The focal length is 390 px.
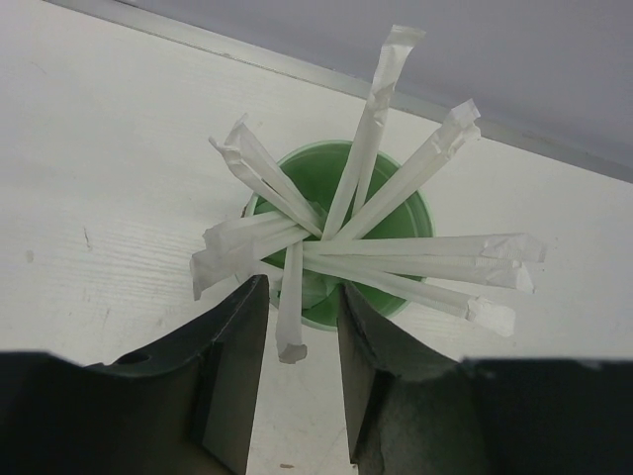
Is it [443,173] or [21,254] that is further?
[443,173]

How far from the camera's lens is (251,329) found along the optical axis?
0.376ft

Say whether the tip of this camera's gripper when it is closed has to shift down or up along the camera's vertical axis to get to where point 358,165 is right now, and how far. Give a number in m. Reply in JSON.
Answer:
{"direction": "up", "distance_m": 0.059}

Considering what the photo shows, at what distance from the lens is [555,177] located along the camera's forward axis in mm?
449

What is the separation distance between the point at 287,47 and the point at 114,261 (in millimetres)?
259

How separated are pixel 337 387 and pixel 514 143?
33.5 centimetres

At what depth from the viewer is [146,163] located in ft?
1.104

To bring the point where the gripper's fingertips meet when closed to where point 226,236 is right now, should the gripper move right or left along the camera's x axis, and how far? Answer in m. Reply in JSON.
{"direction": "left", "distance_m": 0.029}

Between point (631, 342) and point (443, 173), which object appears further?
point (631, 342)

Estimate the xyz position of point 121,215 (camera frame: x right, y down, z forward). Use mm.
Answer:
(-163, -23, 327)

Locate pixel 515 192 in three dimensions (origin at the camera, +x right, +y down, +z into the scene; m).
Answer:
(0.225, -0.055, 0.432)

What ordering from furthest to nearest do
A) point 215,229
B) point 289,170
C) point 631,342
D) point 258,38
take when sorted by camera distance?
point 631,342 > point 258,38 > point 289,170 > point 215,229

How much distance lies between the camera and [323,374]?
355mm

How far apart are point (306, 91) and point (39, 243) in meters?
0.270

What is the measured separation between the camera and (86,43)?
33.5cm

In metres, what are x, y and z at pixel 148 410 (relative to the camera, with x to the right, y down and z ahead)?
(-0.021, 0.022, 0.050)

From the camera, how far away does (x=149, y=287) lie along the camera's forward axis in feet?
1.070

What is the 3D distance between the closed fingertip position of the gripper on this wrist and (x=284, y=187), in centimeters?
6.9

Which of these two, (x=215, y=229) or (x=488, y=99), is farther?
(x=488, y=99)

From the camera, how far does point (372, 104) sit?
179 millimetres

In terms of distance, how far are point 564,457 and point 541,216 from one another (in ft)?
1.559

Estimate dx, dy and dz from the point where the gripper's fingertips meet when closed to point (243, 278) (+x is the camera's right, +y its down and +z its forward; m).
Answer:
(-0.025, -0.002, 0.016)

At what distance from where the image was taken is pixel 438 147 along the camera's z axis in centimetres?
19.6

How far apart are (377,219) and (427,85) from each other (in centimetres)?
23.8

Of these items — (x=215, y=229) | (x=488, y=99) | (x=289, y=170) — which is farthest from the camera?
(x=488, y=99)

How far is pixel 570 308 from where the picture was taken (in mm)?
433

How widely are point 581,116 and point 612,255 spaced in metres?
0.173
